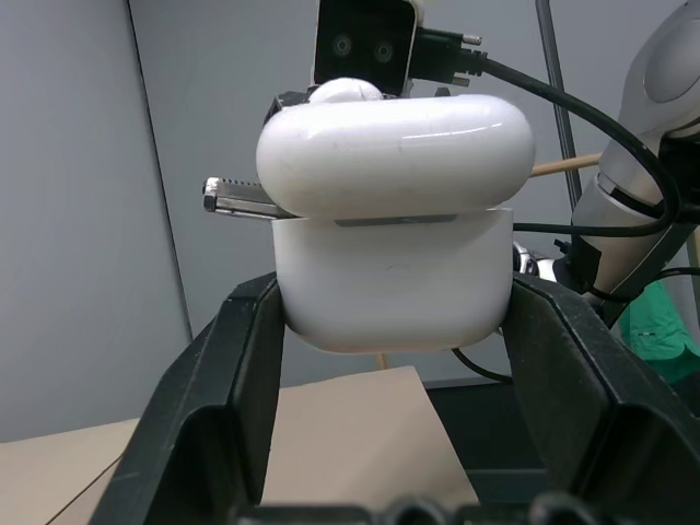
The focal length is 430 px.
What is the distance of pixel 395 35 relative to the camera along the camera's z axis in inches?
7.03

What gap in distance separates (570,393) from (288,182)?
56mm

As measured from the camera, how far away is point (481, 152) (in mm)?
71

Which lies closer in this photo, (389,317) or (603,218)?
(389,317)

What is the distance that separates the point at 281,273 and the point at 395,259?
0.023m

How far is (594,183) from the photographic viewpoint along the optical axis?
299mm

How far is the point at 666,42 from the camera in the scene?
0.231 meters

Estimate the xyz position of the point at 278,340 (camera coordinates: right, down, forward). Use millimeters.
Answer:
(-15, 16, 88)

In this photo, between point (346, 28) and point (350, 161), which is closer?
point (350, 161)

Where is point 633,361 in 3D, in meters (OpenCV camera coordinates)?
(0.042, 0.015, 0.063)

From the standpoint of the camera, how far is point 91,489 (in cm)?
45.3

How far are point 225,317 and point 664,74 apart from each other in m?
0.270

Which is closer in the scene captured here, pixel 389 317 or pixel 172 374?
pixel 172 374

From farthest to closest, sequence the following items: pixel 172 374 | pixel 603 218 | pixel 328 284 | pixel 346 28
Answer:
1. pixel 603 218
2. pixel 346 28
3. pixel 328 284
4. pixel 172 374

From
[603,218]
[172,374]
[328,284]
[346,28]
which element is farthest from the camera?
[603,218]

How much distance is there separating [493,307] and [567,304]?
0.61 inches

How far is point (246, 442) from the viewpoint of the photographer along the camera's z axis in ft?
0.209

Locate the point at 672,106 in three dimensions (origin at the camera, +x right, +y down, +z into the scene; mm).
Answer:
(172, -85, 229)

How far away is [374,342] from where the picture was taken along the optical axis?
0.089 m

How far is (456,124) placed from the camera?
0.070m

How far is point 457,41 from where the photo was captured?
18.9 centimetres
